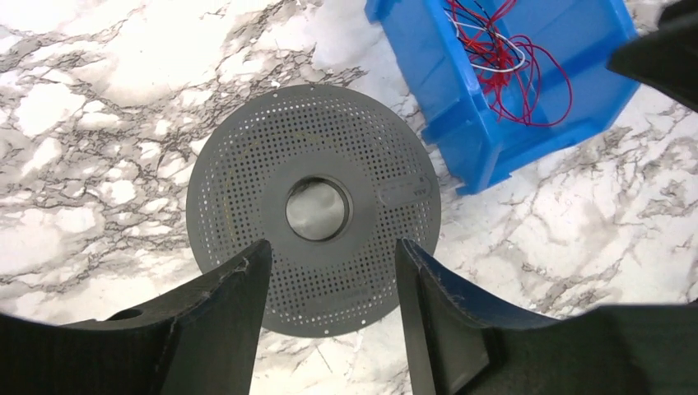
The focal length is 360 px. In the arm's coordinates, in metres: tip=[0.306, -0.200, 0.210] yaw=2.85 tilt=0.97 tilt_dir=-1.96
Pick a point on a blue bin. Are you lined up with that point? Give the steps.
Blue bin: pixel (580, 29)
Going straight down, the gripper lands at: (316, 241)
Gap right in the picture ≈ 0.223 m
Gap up in the picture ≈ 0.182 m
Picture right, in the arm's axes = (cos(yaw), sin(yaw)) = (cos(2.85), sin(2.85)) = (-0.958, 0.287)
Picture up, in the arm's axes = (-sin(yaw), cos(yaw)) = (-0.287, -0.958)
Move = gap right · picture right + gap up · picture up = 0.223 · (-0.958, 0.287) + 0.182 · (-0.287, -0.958) = (-0.266, -0.110) m
Goal = tip + move = (0.306, -0.200) + (-0.266, -0.110) = (0.040, -0.310) m
Length of the move = √((-0.266)² + (-0.110)²) = 0.288 m
Lined up (within 0.02 m)? 0.288 ≥ 0.02, so no
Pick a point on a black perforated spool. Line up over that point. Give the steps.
Black perforated spool: pixel (316, 131)
Going straight down, the gripper lands at: (316, 241)
Gap right in the picture ≈ -0.001 m
Gap up in the picture ≈ 0.086 m
Picture right, in the arm's axes = (cos(yaw), sin(yaw)) = (cos(2.85), sin(2.85)) = (-0.958, 0.287)
Picture up, in the arm's axes = (-sin(yaw), cos(yaw)) = (-0.287, -0.958)
Move = gap right · picture right + gap up · picture up = -0.001 · (-0.958, 0.287) + 0.086 · (-0.287, -0.958) = (-0.024, -0.083) m
Goal = tip + move = (0.306, -0.200) + (-0.024, -0.083) = (0.282, -0.283) m
Length of the move = √((-0.024)² + (-0.083)²) = 0.086 m
Lined up already (within 0.02 m)? 0.086 ≥ 0.02, so no
